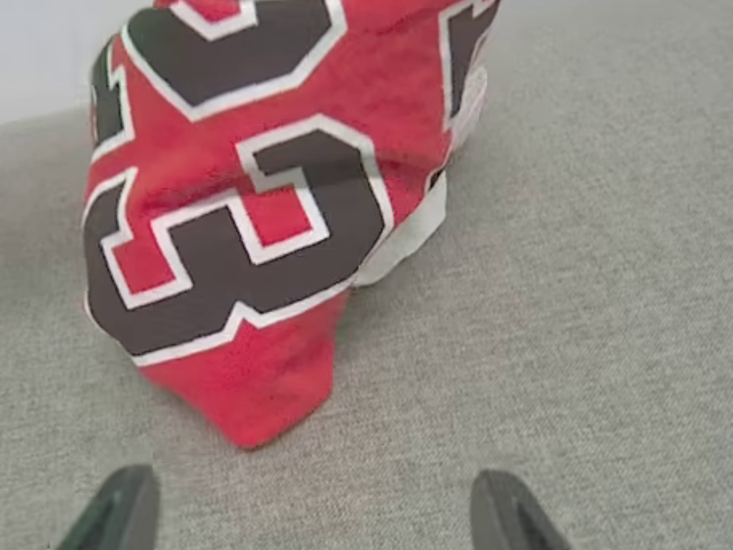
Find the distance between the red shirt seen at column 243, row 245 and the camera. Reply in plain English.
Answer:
Along the camera's viewing axis, the red shirt seen at column 243, row 245 is 17.7 centimetres out.
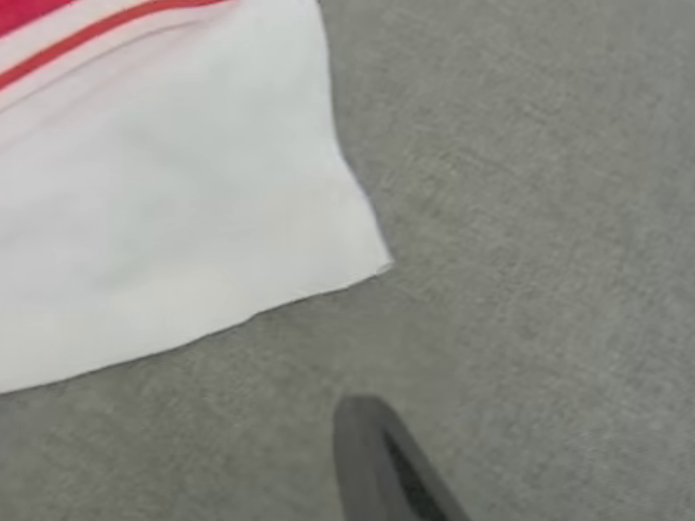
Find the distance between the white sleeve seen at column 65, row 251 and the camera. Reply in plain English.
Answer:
Along the camera's viewing axis, the white sleeve seen at column 65, row 251 is 18.9 centimetres out.
